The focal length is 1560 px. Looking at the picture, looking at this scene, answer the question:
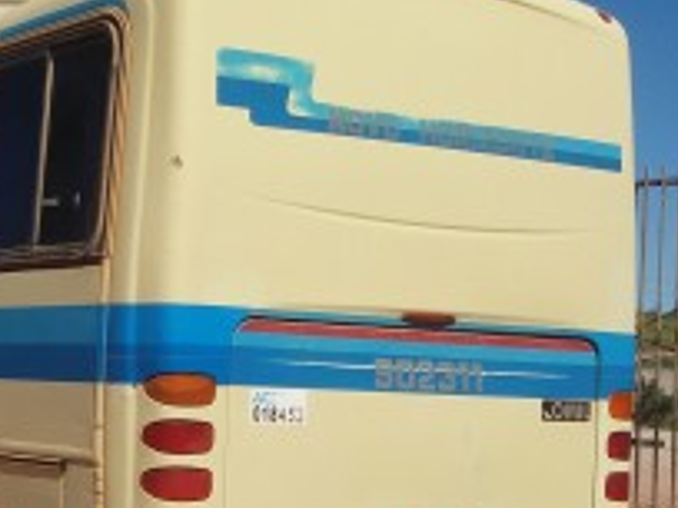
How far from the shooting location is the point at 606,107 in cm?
730

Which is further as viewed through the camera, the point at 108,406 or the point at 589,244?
the point at 589,244

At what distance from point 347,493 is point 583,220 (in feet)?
5.80

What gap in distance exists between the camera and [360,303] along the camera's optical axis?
629 cm

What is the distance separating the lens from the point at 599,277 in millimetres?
7216

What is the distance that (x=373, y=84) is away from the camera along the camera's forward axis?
642 cm

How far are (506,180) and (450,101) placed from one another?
1.48 ft

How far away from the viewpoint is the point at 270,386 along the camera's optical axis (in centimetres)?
600

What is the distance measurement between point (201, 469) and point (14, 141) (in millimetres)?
1783

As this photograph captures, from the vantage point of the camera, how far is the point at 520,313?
685 centimetres

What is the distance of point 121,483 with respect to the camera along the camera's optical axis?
5.82 meters

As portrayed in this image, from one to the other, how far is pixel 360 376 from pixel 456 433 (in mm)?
564

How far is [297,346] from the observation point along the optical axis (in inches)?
240

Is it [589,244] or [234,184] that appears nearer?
[234,184]

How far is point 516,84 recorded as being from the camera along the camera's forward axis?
6908mm

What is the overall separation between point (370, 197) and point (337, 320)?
0.52 meters

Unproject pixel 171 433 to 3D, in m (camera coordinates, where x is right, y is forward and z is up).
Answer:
(-0.62, 5.76, -0.67)

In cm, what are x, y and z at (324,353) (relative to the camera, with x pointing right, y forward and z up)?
(-6, 617, -39)

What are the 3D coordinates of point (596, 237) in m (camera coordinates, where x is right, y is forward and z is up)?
(1.13, 7.20, 0.07)

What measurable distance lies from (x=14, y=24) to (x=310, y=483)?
240 centimetres
